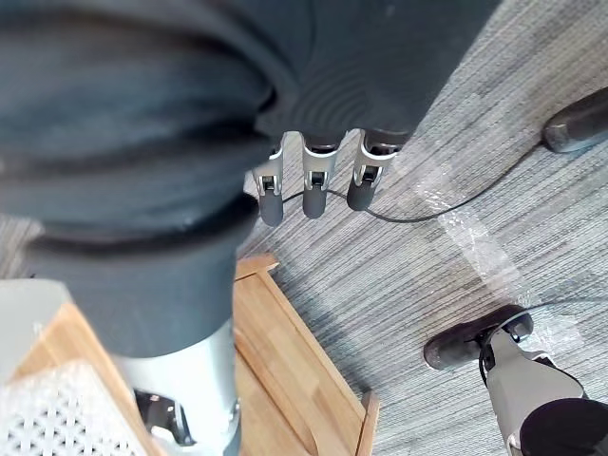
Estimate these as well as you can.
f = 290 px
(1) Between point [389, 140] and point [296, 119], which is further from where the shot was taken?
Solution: Farther: point [389, 140]
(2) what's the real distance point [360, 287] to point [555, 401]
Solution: It's about 35.4 centimetres.
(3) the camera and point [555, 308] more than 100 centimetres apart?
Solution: No.
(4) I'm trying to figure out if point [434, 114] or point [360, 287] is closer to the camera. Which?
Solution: The closer one is point [434, 114].
